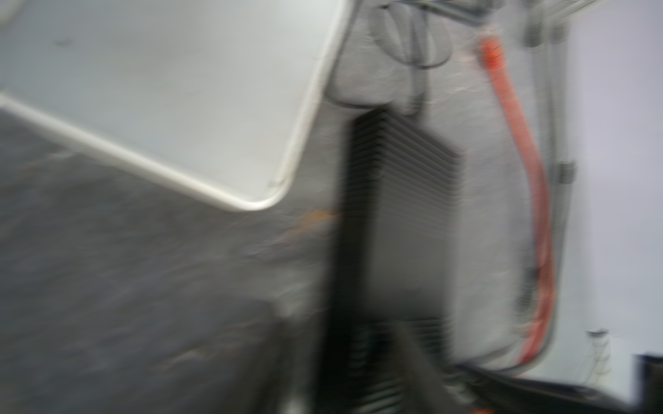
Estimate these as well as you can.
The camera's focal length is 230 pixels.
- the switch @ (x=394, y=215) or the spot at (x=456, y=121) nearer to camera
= switch @ (x=394, y=215)
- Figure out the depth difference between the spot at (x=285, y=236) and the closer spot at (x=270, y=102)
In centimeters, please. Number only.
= 2.3
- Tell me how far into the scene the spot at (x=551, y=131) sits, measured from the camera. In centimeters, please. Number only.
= 35.3
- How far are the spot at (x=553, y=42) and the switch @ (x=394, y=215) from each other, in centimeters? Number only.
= 54.5
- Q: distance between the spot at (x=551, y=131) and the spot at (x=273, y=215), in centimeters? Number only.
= 44.8
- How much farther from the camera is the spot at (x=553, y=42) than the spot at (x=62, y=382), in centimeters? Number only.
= 34.9
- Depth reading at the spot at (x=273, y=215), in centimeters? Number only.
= 10.0
